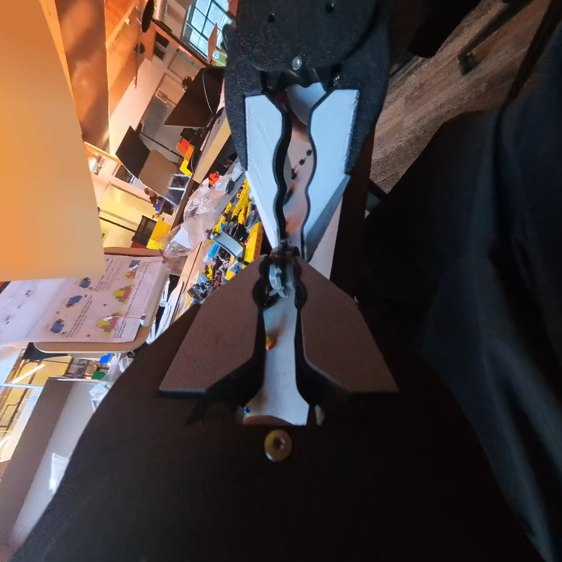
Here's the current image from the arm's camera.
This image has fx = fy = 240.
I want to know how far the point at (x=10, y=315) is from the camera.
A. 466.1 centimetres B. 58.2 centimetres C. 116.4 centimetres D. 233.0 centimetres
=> B. 58.2 centimetres
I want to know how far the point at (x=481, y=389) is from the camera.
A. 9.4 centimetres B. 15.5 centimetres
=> B. 15.5 centimetres
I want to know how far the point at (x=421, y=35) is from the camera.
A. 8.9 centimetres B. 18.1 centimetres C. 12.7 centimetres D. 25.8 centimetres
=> B. 18.1 centimetres
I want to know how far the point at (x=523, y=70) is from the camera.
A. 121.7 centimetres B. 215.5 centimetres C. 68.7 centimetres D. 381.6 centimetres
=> C. 68.7 centimetres
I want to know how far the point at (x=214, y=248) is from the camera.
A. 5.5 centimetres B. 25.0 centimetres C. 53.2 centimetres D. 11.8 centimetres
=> C. 53.2 centimetres
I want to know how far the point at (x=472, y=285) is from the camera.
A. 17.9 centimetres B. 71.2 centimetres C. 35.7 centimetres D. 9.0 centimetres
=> A. 17.9 centimetres
